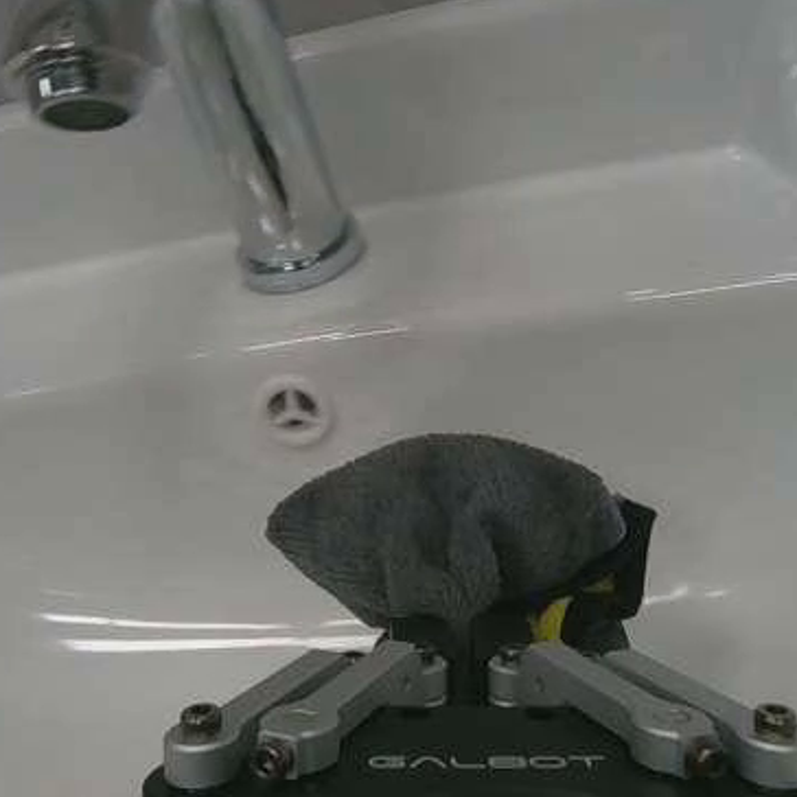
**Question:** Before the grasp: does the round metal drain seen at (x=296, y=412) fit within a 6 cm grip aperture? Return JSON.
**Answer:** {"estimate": true}

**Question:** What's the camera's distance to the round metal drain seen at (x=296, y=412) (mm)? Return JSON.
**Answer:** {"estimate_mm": 308}

